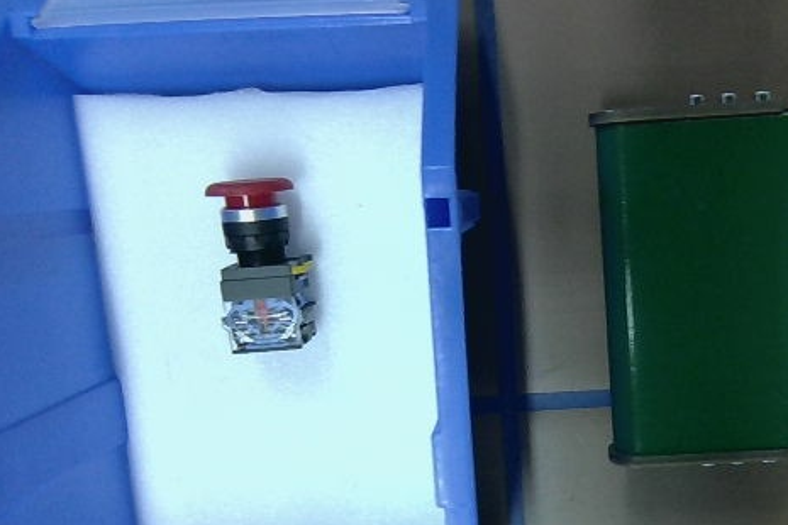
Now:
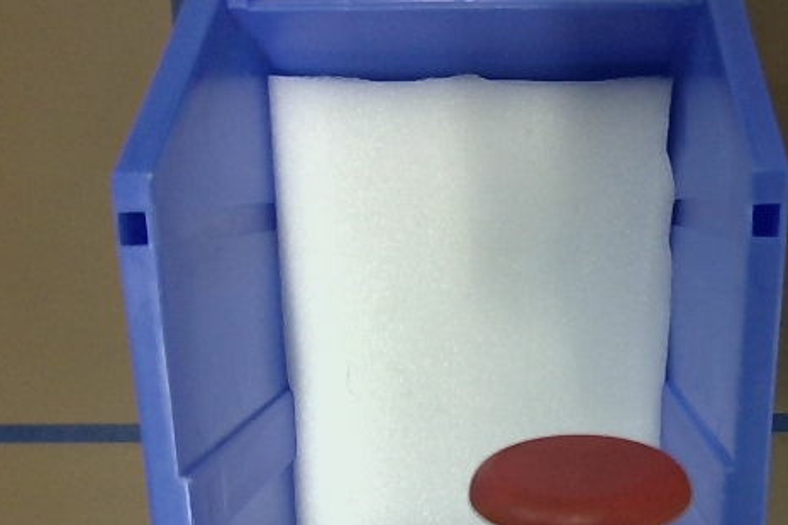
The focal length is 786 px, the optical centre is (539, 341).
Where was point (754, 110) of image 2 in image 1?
[438, 117]
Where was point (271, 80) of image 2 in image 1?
[76, 99]
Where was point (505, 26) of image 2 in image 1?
[265, 45]
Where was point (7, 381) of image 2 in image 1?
out of view
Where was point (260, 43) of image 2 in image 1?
[56, 66]
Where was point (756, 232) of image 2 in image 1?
[430, 224]
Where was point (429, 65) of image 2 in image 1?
[214, 81]
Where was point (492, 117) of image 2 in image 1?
[275, 126]
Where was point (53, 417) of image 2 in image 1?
out of view
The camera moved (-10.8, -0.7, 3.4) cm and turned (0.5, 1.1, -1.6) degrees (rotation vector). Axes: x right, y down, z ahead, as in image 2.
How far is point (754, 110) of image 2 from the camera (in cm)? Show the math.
Same point in image 1: (438, 117)
Lens distortion: small
With the camera's turn undone = (438, 117) rotated by (-0.5, -1.1, 1.6) degrees = (429, 121)
Shift in x = 429 - 754 = -325 px
Pixels from centre = 429 - 539 = -110 px
Depth = (focal length * move right - pixels from centre * move ahead) / shift = (786 * (-10.8) - (-110) * 3.4) / (-325) = (-8488.8 - (-374)) / (-325) = -8114.8 / (-325) = 25.0 cm
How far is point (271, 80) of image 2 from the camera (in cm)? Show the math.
Same point in image 1: (76, 99)
Lens distortion: small
With the camera's turn undone = (76, 99) rotated by (-0.5, -1.1, 1.6) degrees = (64, 91)
Shift in x = 64 - 271 = -207 px
Pixels from centre = 64 - 539 = -475 px
Depth = (focal length * move right - pixels from centre * move ahead) / shift = (786 * (-10.8) - (-475) * 3.4) / (-207) = (-8488.8 - (-1615)) / (-207) = -6873.8 / (-207) = 33.2 cm
